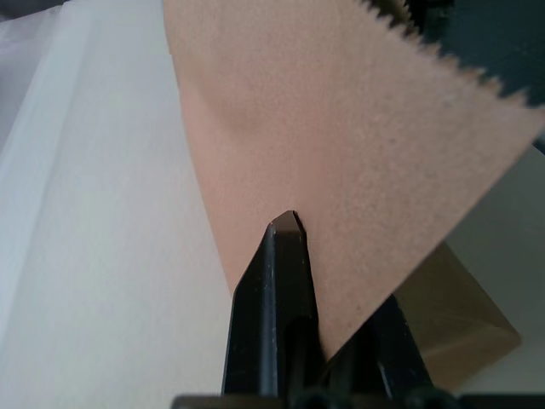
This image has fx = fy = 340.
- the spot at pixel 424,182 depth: 6.0 cm
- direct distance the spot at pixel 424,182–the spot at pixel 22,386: 20.5 cm
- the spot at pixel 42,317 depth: 18.4 cm
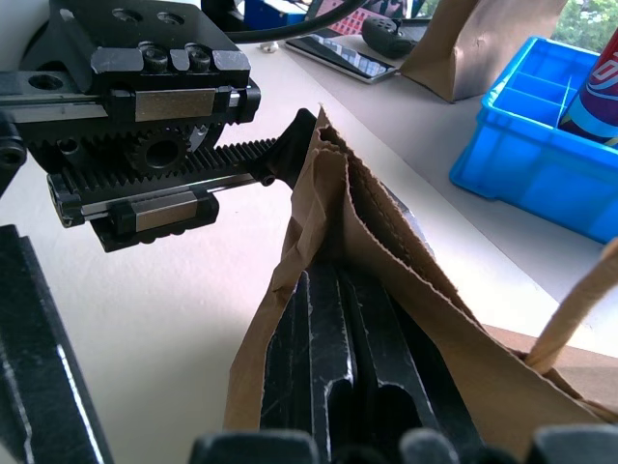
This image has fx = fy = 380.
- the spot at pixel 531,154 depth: 32.6 cm
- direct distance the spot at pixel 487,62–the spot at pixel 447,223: 31.3 cm
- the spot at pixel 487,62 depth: 51.0 cm
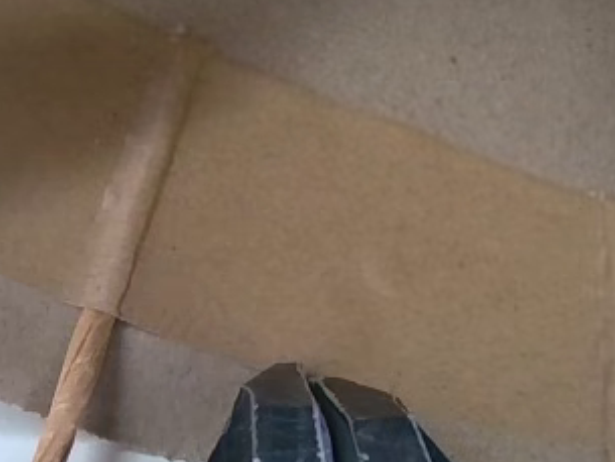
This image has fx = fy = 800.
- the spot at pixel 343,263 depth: 11.5 cm
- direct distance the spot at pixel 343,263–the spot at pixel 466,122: 3.5 cm
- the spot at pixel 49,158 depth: 11.3 cm
